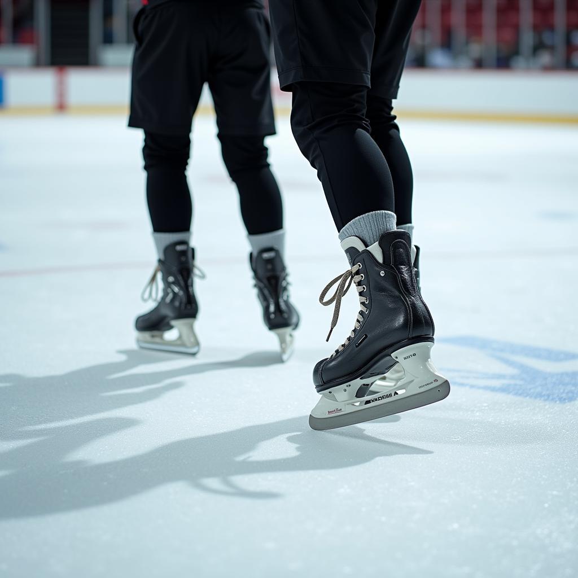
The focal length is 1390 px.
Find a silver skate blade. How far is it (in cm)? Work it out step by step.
Pixel: (382, 408)
Edges: (310, 427), (449, 391)
Span in pixels = √((449 − 310)² + (427 − 391)²) = 144 px
Physical span ≈ 22.8 cm
Distance from the camera = focal length × physical span ÷ span in pixels = 1390 × 22.8 ÷ 144 = 220.1 cm
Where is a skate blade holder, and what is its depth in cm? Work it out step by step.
Pixel: (388, 401)
Edges: (309, 422), (437, 371)
Span in pixels = √((437 − 309)² + (422 − 371)²) = 138 px
Physical span ≈ 22.0 cm
Distance from the camera = focal length × physical span ÷ span in pixels = 1390 × 22.0 ÷ 138 = 221.6 cm
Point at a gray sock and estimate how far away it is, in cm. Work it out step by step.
Pixel: (369, 226)
Edges: (339, 235), (394, 219)
Span in pixels = √((394 − 339)² + (235 − 219)²) = 57 px
Physical span ≈ 9.3 cm
Distance from the camera = focal length × physical span ÷ span in pixels = 1390 × 9.3 ÷ 57 = 226.8 cm
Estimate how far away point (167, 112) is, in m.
2.856
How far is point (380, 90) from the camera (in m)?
2.487
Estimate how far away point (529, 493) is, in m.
1.988
